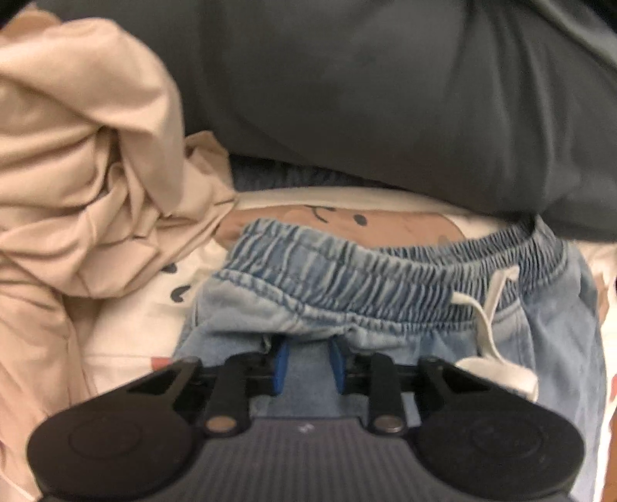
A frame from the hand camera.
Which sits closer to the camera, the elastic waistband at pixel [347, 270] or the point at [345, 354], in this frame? The point at [345, 354].
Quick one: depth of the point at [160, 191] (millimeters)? 117 millimeters.
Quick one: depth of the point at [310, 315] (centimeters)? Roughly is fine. 13 centimeters.
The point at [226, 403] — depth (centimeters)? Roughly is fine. 7 centimeters.
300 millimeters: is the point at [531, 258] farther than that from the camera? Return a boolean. False
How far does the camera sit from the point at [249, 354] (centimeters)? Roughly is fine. 10 centimeters.
